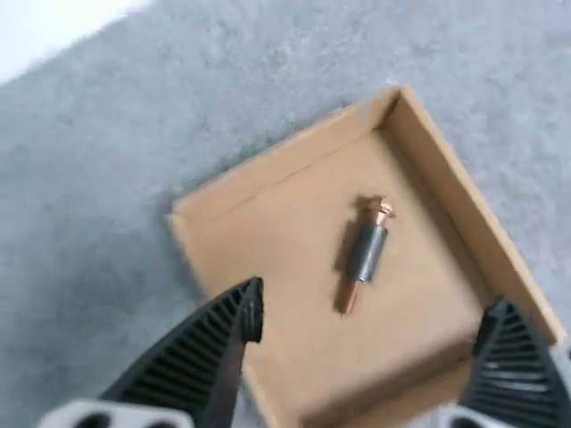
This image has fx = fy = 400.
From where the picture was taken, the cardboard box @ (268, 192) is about 26.8 cm away.
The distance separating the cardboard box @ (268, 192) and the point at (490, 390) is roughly 20.3 cm.
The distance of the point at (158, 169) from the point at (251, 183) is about 7.7 cm.
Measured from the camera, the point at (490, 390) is 8.0 cm away.
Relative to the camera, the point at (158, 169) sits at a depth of 28.3 cm.
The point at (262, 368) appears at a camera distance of 23.4 cm.
